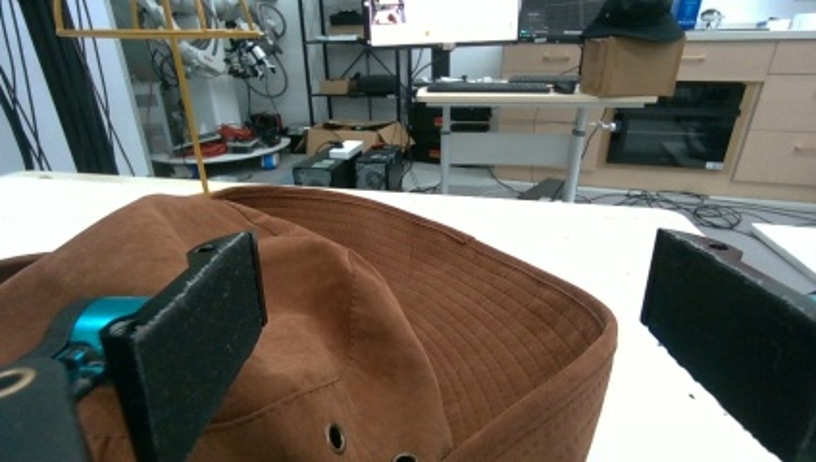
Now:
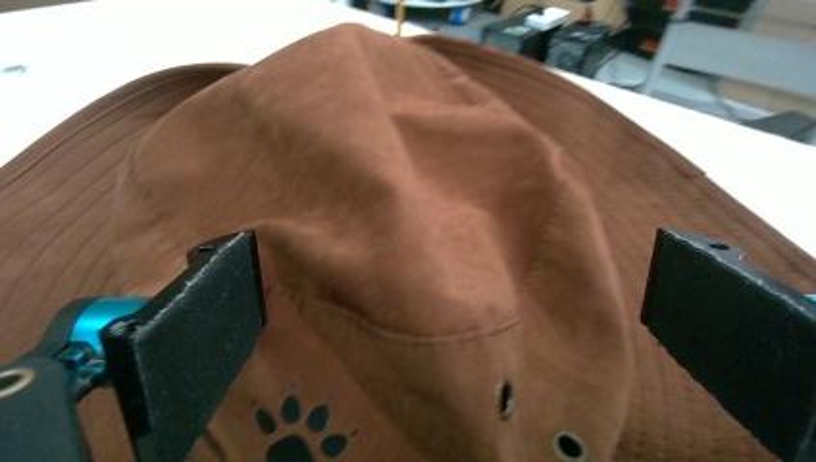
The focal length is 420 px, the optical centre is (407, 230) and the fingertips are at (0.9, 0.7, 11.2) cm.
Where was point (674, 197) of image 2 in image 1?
[459, 261]
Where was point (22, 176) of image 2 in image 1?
out of view
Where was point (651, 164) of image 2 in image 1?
[437, 242]
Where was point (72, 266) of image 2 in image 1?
out of view
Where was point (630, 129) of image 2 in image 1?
[414, 221]
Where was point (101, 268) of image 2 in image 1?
out of view
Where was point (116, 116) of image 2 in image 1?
out of view
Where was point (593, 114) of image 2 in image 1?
[385, 217]
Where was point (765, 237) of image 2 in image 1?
[520, 269]
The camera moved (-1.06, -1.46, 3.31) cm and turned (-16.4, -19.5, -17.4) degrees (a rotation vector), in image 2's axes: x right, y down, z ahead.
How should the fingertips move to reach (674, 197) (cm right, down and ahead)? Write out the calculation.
Same point in image 1: (459, 261)
Lens distortion: small
Without the rotation = (459, 261) rotated by (16.4, 19.5, 17.4) degrees = (623, 177)
Parallax in x = 623 - 674 = -51 px
Pixels from centre = 623 - 407 = 216 px
Depth = (focal length * move right - pixels from centre * move ahead) / parallax = (420 * (-1.06) - 216 * 3.31) / (-51) = (-445.2 - 714.96) / (-51) = -1160.16 / (-51) = 22.7 cm
Right of the camera ~ 14.6 cm
Down from the camera ~ -1.8 cm
From the fingertips = (right, down, depth) - fingertips = (14.6, -1.8, 22.7) - (0.9, 0.7, 11.2) = (13.7, -2.5, 11.5) cm
Is that point where the fingertips would close? no
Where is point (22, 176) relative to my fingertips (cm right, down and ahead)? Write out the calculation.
Same point in image 1: out of view, so can't triangulate
Depth ~ 17.4 cm
Right of the camera ~ -16.1 cm
Down from the camera ~ -2.3 cm
From the fingertips = (right, down, depth) - fingertips = (-16.1, -2.3, 17.4) - (0.9, 0.7, 11.2) = (-17.0, -3.0, 6.2) cm
Is that point where the fingertips would close? no
